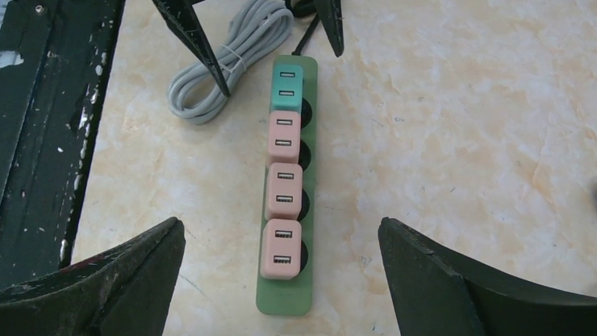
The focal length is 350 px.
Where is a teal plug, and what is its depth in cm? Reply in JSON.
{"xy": [286, 77], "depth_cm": 29.2}
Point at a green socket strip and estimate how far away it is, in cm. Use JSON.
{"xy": [284, 296], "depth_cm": 28.7}
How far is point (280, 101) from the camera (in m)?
0.28
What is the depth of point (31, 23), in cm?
37.7
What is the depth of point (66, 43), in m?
0.38
